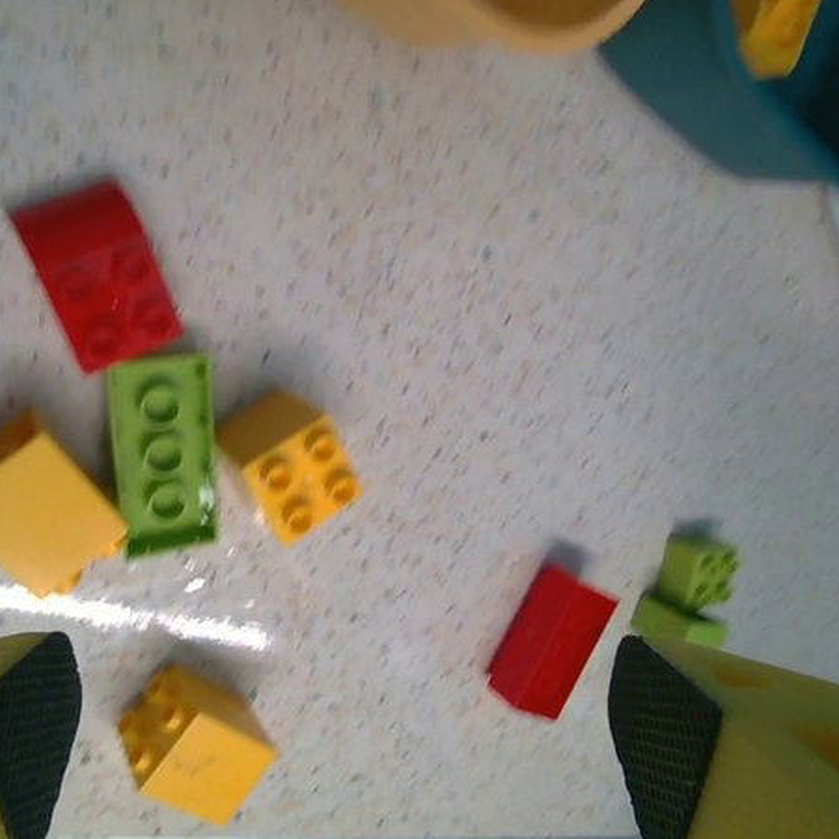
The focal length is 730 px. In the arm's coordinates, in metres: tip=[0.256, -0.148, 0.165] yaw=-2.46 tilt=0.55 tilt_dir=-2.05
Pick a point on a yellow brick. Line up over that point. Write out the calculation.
Yellow brick: pixel (194, 742)
Spot straight below the gripper: (106, 409)
Gap right in the picture ≈ 0.013 m
Gap up in the picture ≈ -0.109 m
Picture right, in the arm's axes = (cos(yaw), sin(yaw)) = (cos(-2.46), sin(-2.46)) = (-0.777, -0.630)
Picture up, in the arm's axes = (-sin(yaw), cos(yaw)) = (0.630, -0.777)
Move = gap right × picture right + gap up × picture up = 0.013 × (-0.777, -0.630) + (-0.109) × (0.630, -0.777) = (-0.079, 0.077) m
Target = tip + move = (0.256, -0.148) + (-0.079, 0.077) = (0.177, -0.071) m
Distance to move = √((-0.079)² + 0.077²) = 0.110 m
Lined up to begin with (within 0.02 m)? 0.110 ≥ 0.02, so no
